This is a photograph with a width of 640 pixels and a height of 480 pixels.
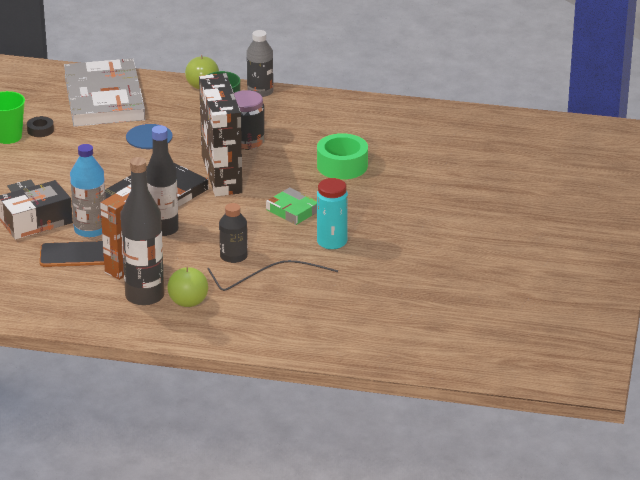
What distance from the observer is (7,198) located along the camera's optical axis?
452.3cm

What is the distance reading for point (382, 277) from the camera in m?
4.40

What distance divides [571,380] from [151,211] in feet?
2.76

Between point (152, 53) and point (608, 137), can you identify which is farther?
point (152, 53)

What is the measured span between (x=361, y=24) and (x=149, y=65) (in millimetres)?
719

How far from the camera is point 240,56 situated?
23.183 ft

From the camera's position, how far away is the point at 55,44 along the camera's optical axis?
7131 millimetres

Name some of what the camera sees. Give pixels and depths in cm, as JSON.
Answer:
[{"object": "bottle", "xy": [142, 240], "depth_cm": 423.7}, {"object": "box", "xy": [292, 206], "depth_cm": 456.9}]

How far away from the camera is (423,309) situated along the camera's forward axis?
4.31 metres

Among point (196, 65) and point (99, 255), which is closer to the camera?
point (99, 255)

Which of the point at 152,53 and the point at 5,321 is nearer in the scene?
the point at 5,321

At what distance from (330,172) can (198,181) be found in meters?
0.28

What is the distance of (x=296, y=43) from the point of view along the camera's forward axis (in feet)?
23.42

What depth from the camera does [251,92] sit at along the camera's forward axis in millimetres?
4788

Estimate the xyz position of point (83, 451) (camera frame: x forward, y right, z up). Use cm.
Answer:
(542.1, -57.0, -51.0)

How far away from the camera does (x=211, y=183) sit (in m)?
4.67

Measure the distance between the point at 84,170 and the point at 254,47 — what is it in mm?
653

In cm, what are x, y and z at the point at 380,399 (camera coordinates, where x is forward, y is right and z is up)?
(559.4, 15.0, -39.6)
